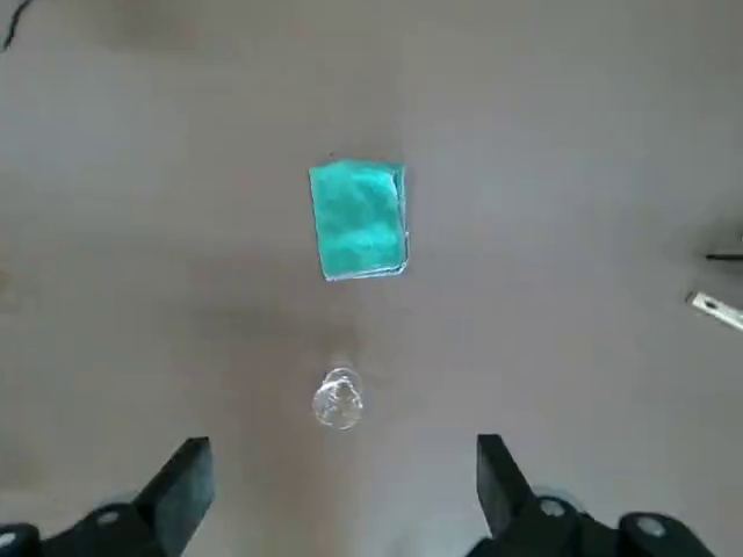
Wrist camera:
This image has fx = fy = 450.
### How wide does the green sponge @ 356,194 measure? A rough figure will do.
Roughly 11 centimetres

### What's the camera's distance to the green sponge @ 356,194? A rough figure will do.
Roughly 57 centimetres

